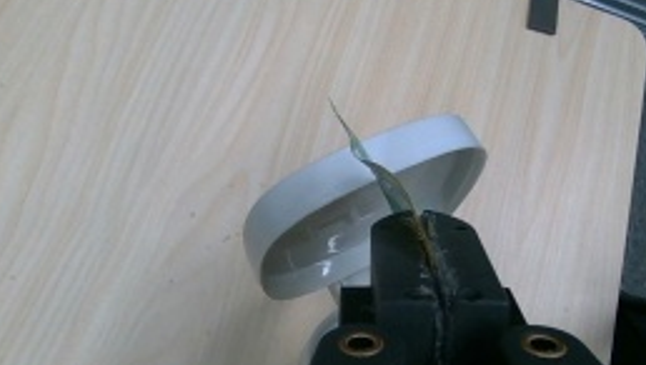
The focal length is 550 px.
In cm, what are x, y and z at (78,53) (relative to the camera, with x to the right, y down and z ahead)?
(-14.8, -7.8, 35.1)

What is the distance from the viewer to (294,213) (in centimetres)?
13.2

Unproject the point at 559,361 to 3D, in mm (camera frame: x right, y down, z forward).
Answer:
(30, 23, 65)

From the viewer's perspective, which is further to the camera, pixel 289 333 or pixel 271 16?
pixel 271 16

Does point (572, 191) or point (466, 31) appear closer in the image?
point (572, 191)

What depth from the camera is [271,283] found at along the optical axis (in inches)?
6.88

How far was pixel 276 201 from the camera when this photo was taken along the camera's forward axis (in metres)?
0.134

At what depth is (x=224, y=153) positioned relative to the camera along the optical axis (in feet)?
1.084

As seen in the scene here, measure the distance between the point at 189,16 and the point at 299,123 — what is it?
0.104 metres

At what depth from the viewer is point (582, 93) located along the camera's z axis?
36.7 cm

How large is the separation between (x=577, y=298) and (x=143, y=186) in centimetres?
26.2

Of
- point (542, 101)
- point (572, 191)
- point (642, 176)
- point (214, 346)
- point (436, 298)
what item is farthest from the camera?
point (642, 176)

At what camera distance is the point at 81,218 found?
0.310m

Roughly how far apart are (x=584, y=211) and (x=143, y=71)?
0.948 feet

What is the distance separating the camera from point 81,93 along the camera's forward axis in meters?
0.341

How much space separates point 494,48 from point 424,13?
5.5 cm

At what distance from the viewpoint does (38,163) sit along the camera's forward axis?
32.1 cm

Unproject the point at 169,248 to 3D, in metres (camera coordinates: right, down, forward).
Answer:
(-0.084, 0.037, 0.305)

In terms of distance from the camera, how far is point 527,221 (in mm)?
327

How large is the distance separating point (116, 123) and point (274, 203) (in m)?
0.231

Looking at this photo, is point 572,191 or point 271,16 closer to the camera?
point 572,191

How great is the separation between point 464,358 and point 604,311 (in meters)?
0.276

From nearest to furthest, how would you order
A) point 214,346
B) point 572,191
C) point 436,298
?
point 436,298
point 214,346
point 572,191
